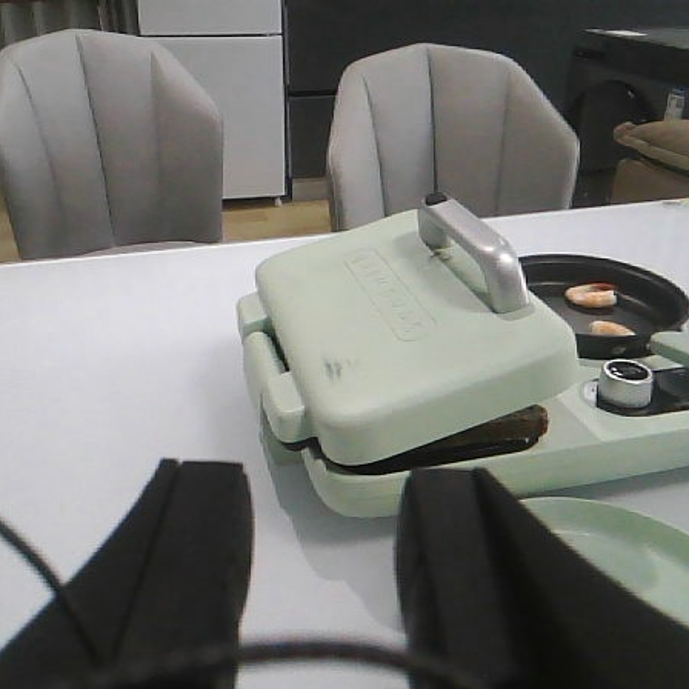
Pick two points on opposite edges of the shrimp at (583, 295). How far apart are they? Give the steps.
True size ≈ 4.1 cm
Edge pixels: (565, 295), (615, 295)
Size in pixels = 615 − 565 = 50 px
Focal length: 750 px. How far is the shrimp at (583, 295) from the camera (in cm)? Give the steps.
Distance = focal length × true size / size in pixels = 750 × 4.1 / 50 = 61.5 cm
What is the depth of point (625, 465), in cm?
49.0
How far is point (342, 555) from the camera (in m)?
0.466
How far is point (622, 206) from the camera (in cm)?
107.1
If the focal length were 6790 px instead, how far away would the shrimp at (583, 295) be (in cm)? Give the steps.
Distance = focal length × true size / size in pixels = 6790 × 4.1 / 50 = 556.8 cm
